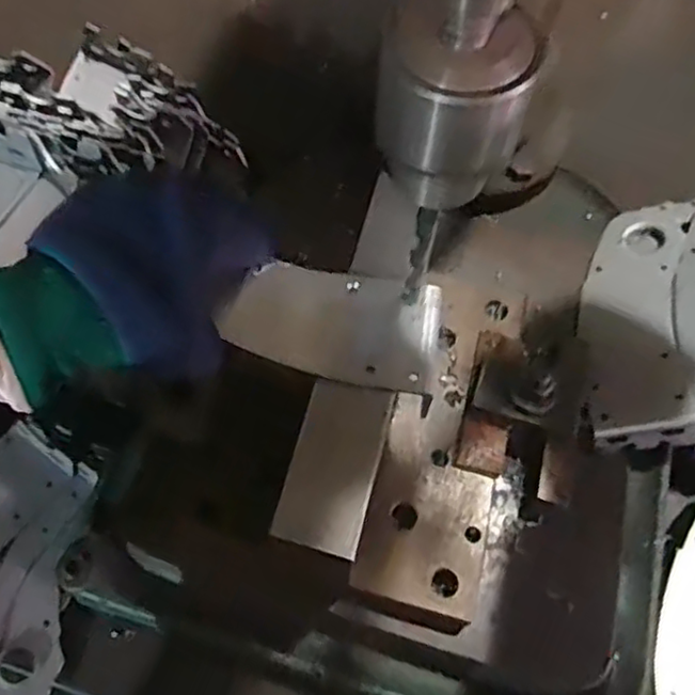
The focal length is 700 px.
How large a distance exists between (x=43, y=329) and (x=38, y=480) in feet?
0.694

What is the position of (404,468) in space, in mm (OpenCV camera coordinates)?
(34, 73, 431)

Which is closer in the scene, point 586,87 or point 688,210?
point 688,210

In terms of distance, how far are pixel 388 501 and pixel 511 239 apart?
0.228 metres

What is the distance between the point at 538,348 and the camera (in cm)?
48.2

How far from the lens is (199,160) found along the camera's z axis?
553 mm

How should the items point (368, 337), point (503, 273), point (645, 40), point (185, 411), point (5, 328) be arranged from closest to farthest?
point (5, 328), point (368, 337), point (185, 411), point (503, 273), point (645, 40)

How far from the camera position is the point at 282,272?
0.372 metres

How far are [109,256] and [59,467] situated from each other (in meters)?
0.221

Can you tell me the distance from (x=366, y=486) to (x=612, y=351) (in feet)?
0.775

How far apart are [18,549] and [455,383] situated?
312mm

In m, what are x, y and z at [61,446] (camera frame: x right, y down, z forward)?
(-0.201, 0.070, 0.484)

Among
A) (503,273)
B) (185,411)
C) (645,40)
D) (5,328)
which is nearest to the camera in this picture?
(5,328)

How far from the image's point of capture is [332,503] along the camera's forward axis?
324 mm

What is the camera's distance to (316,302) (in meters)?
0.368

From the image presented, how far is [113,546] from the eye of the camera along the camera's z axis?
0.451 m

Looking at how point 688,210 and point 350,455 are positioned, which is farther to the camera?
point 688,210

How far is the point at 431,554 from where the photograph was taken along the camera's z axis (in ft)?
1.340

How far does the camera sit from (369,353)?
1.163ft

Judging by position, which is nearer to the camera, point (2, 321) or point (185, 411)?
point (2, 321)

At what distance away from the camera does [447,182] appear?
0.264m

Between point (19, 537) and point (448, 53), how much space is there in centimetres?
41.8

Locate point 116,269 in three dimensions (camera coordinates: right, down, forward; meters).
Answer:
(-0.110, -0.037, 0.327)
